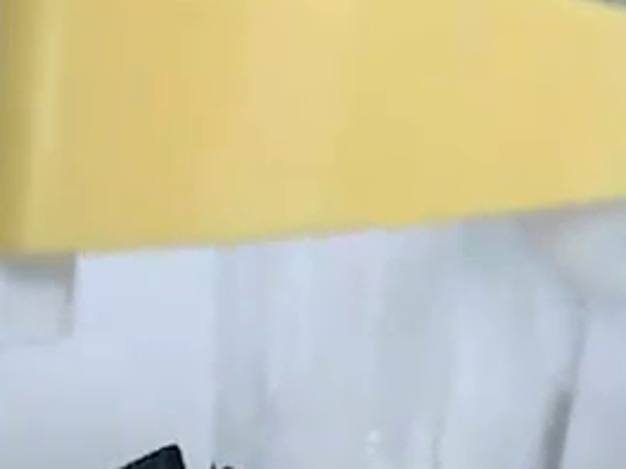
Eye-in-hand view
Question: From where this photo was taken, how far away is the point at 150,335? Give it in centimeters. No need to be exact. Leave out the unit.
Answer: 49

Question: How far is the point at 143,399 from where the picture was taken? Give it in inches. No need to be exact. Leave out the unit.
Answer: 17

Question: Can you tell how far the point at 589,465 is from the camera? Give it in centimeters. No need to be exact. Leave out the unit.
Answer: 41

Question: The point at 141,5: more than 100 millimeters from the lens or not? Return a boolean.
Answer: false

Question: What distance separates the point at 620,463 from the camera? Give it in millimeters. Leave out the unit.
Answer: 413

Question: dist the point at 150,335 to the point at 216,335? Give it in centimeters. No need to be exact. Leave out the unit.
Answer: 3

